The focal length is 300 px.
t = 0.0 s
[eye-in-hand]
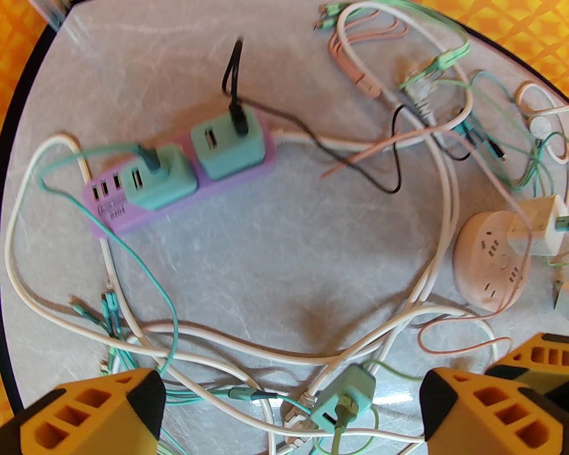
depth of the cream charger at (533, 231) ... 19.0 centimeters
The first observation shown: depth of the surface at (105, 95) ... 22.4 centimeters
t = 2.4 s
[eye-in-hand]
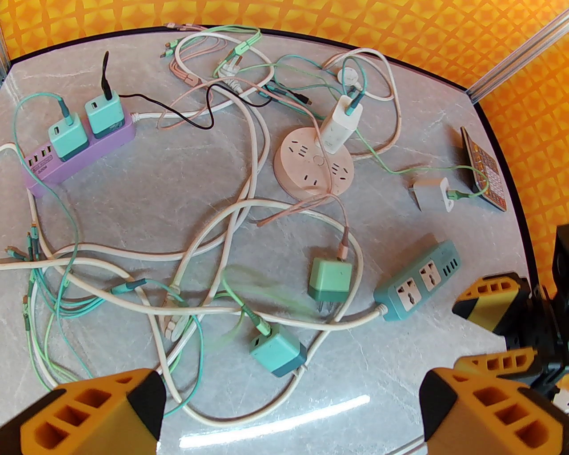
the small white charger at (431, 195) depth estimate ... 39.8 centimeters
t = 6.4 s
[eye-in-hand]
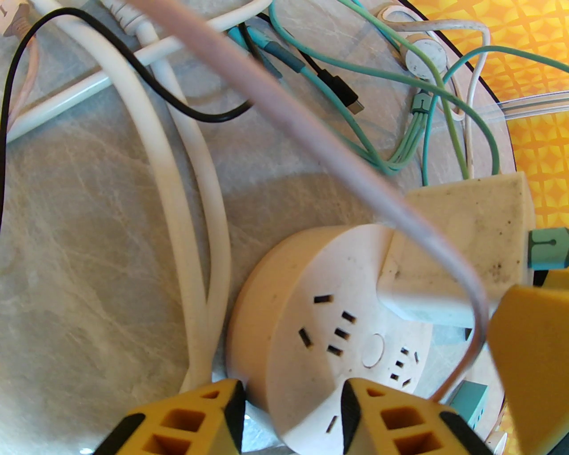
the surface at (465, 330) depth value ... 23.6 centimeters
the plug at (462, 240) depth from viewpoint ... 8.9 centimeters
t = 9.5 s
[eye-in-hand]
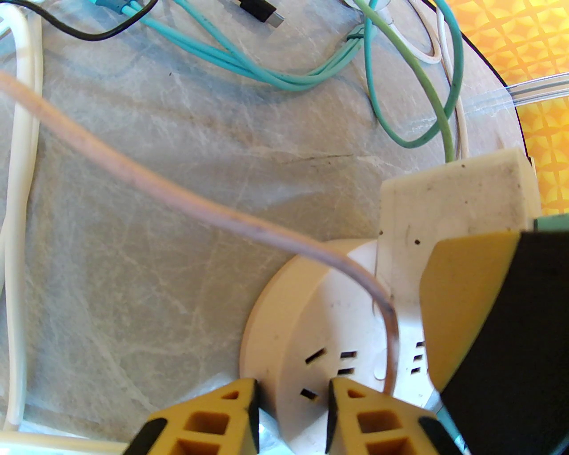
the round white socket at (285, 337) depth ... 8.5 centimeters
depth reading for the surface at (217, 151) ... 10.4 centimeters
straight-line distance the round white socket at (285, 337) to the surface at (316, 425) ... 3.6 centimeters
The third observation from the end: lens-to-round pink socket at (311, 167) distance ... 35.4 centimeters
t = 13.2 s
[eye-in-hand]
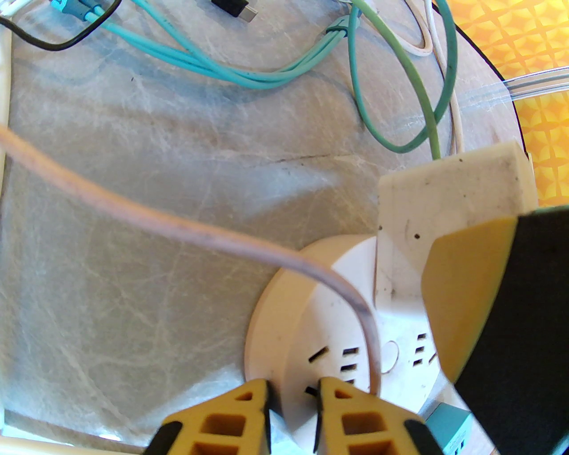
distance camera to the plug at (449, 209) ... 7.6 centimeters
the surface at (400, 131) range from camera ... 16.0 centimeters
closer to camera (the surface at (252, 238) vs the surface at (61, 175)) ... the surface at (61, 175)
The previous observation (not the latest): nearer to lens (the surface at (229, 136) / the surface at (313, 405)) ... the surface at (313, 405)
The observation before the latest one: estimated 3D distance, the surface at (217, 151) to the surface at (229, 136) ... 0.8 centimeters
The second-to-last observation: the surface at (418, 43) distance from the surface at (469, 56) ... 16.0 centimeters
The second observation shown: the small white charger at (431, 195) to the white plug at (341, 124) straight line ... 18.5 centimeters
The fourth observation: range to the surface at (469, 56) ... 26.9 centimeters
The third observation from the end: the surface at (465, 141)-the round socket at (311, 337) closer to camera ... the round socket at (311, 337)
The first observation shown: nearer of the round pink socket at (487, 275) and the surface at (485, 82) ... the round pink socket at (487, 275)
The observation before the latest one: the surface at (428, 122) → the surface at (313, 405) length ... 19.0 centimeters
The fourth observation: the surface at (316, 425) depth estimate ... 8.6 centimeters
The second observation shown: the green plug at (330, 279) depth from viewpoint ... 31.5 centimeters
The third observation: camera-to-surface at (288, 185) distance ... 12.2 centimeters
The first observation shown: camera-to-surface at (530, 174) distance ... 25.8 centimeters
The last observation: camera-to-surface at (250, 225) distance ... 11.0 centimeters
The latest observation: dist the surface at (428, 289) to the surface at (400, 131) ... 12.4 centimeters
